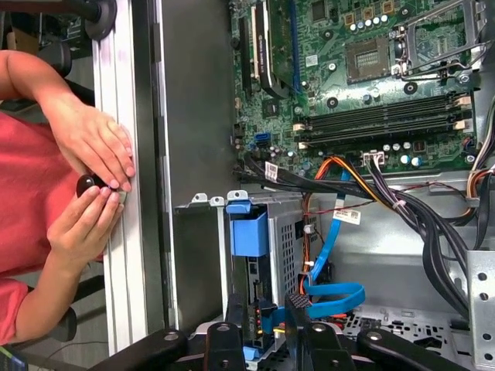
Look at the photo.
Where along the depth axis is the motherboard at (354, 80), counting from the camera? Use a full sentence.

The motherboard at (354, 80) is at a depth of 32.0 cm.

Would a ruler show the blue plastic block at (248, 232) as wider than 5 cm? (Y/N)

N.

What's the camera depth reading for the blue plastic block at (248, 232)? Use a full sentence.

From where the picture was taken, the blue plastic block at (248, 232) is about 22.2 cm away.

